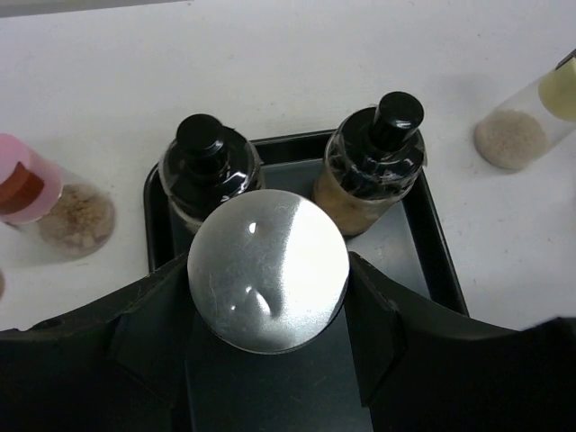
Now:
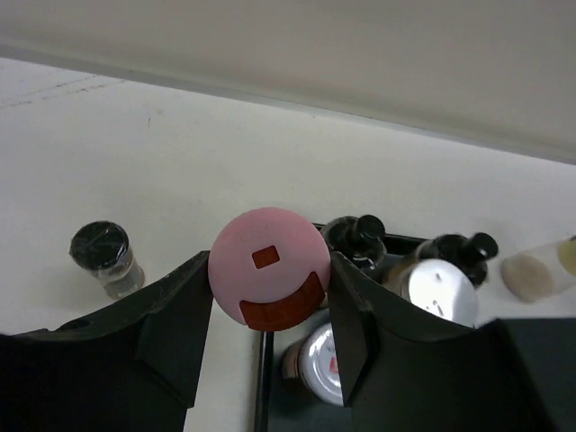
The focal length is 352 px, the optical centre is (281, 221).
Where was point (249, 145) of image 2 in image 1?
[106, 68]
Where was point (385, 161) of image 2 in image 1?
[296, 37]
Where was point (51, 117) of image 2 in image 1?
out of view
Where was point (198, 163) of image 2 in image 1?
[41, 112]
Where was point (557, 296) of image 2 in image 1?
[553, 152]
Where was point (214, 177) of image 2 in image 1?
[66, 125]
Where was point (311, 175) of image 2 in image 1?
[197, 85]
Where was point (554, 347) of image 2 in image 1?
on the gripper
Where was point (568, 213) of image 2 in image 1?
[561, 36]
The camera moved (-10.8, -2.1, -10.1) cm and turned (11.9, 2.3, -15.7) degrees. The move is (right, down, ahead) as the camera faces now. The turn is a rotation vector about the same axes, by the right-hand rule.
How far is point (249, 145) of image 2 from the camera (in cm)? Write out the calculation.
Same point in image 1: (106, 68)
Lens distortion: small
Without the rotation = (106, 68) rotated by (-11.9, -2.3, 15.7) degrees = (138, 106)
Parallax in x = 138 − 249 = -111 px
Pixels from centre = 138 − 281 = -143 px
Depth = (focal length × move right − pixels from centre × move ahead) ÷ parallax = (352 × (-10.8) − (-143) × (-10.1)) ÷ (-111) = (-3801.6 − 1444.3) ÷ (-111) = -5245.9 ÷ (-111) = 47.3 cm
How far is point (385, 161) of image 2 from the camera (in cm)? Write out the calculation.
Same point in image 1: (296, 37)
Lens distortion: small
Without the rotation = (296, 37) rotated by (-11.9, -2.3, 15.7) degrees = (317, 130)
Parallax in x = 317 − 385 = -68 px
Pixels from centre = 317 − 281 = 36 px
Depth = (focal length × move right − pixels from centre × move ahead) ÷ parallax = (352 × (-10.8) − 36 × (-10.1)) ÷ (-68) = (-3801.6 − (-363.6)) ÷ (-68) = -3438 ÷ (-68) = 50.6 cm
